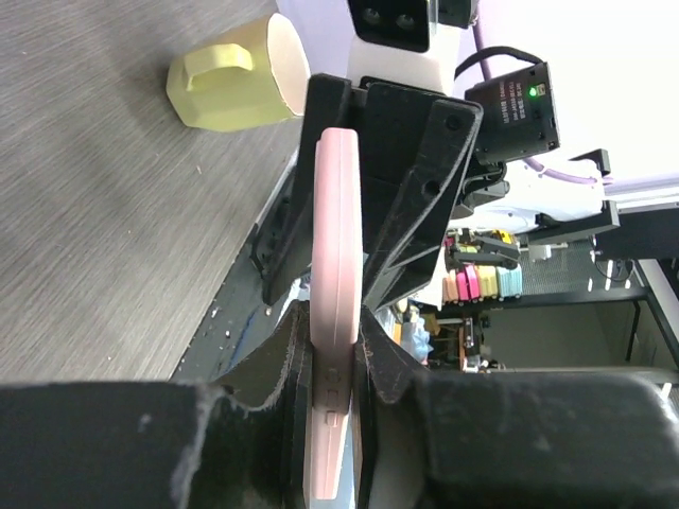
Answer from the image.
* **the pink phone case at x=337, y=227 camera distance (millimeters):** 101
* **est. distance the yellow mug at x=241, y=82 to the pink phone case at x=337, y=227 (millimeters):** 271
* **the yellow mug longest visible dimension (millimeters):** 125
* **camera range to the yellow mug (millimeters):** 325
